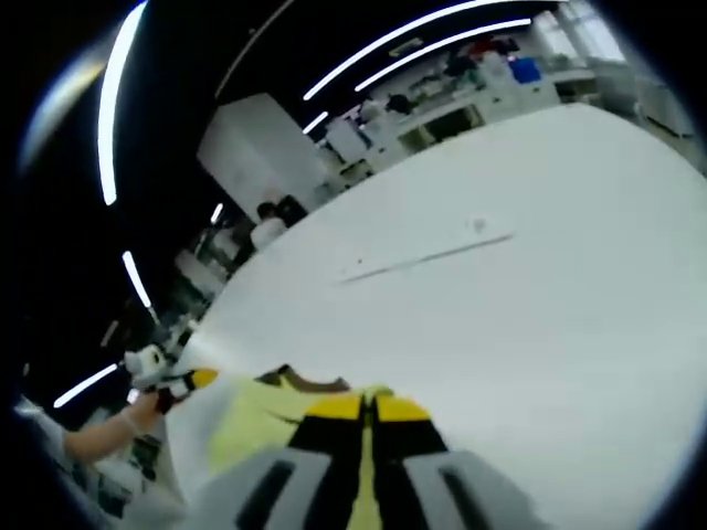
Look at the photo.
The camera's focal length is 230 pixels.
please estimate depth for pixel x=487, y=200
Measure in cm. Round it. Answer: approximately 30 cm
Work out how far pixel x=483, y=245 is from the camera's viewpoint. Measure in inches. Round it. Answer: approximately 10 in
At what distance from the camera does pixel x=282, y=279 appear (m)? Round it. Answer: approximately 0.65 m
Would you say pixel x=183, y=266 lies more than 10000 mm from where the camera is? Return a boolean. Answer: false
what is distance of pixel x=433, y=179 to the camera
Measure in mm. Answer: approximately 482 mm
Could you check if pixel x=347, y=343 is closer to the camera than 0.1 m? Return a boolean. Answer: false
